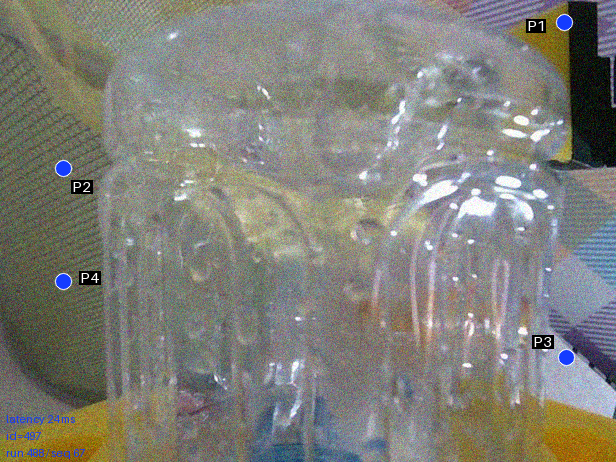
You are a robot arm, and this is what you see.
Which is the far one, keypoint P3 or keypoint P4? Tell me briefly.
Farther: keypoint P3

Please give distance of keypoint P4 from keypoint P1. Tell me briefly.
About 266mm apart.

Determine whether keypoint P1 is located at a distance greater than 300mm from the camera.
No.

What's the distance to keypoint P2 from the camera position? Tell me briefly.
Approximately 200mm.

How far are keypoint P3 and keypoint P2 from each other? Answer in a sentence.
The distance is about 653mm.

